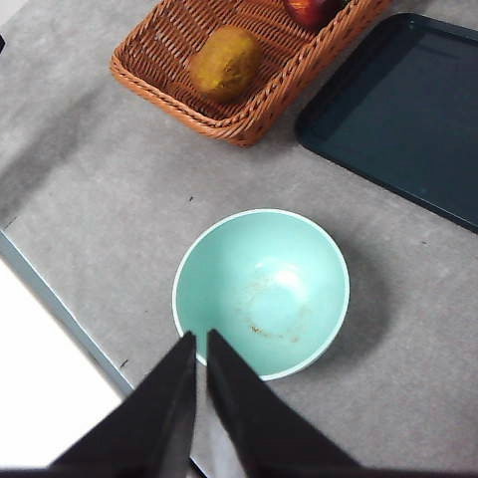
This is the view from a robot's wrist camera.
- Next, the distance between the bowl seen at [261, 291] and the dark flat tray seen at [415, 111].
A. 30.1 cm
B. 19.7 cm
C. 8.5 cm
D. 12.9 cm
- B. 19.7 cm
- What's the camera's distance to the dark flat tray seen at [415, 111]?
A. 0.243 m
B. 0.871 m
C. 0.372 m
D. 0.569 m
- C. 0.372 m
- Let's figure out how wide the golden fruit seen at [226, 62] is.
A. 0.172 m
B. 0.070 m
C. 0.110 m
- B. 0.070 m
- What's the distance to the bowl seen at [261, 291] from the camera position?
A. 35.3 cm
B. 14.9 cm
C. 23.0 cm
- A. 35.3 cm
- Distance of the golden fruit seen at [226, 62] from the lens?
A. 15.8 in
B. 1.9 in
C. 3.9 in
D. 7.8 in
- A. 15.8 in
